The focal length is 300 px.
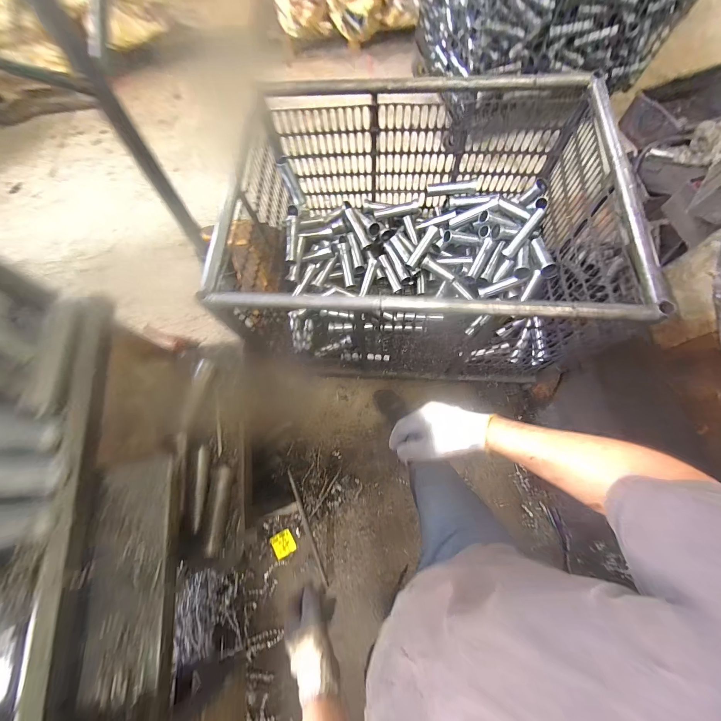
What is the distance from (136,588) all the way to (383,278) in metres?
1.15

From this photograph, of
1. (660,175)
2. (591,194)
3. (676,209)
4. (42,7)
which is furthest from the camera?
(660,175)

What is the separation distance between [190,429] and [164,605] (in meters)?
0.35

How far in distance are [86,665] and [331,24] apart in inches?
108.19

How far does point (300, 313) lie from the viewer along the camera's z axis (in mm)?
1255

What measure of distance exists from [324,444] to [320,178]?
1.08 metres

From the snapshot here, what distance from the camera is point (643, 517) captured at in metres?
0.24

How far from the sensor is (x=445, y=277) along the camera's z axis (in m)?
1.21

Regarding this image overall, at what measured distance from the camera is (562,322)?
941 millimetres

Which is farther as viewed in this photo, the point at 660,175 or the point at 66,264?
the point at 66,264

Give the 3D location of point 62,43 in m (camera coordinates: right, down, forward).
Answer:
(-0.610, -0.650, 0.623)

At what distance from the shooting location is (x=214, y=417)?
76.7cm

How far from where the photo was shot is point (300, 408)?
1247 mm

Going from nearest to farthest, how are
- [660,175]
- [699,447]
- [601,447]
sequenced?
[601,447]
[699,447]
[660,175]

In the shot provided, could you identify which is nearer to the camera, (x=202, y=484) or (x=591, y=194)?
(x=202, y=484)

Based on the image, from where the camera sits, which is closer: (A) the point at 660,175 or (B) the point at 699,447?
(B) the point at 699,447

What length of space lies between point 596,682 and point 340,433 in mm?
1141

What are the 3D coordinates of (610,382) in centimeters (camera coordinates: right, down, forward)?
(76.6, 6.7, 93.2)

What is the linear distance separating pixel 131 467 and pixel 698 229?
5.499 ft

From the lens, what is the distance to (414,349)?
3.846 ft

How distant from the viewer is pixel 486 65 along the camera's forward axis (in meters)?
1.32

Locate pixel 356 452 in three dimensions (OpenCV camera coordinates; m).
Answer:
(-0.015, 0.379, 1.257)

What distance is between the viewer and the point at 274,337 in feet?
3.92
